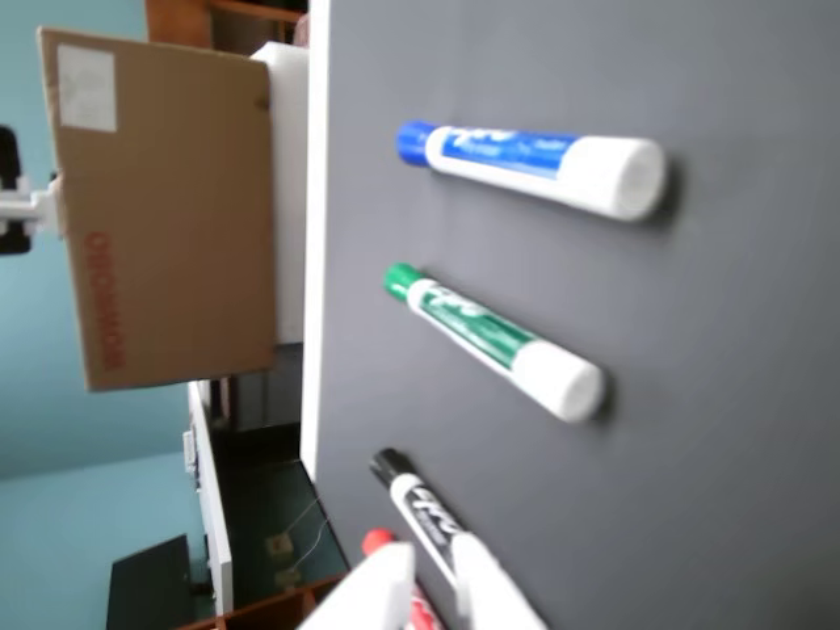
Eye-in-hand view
How much is the distance from the green marker @ 488,340 to the cardboard box @ 156,209 (centimeters)? Round it. Answer: About 55 cm apart.
Determine the length of the cardboard box @ 156,209. Answer in centimeters. Round it. Answer: Somewhere around 42 cm.
Seen from the camera, which is farther off, the cardboard box @ 156,209 or the green marker @ 488,340? Answer: The cardboard box sits farther back.
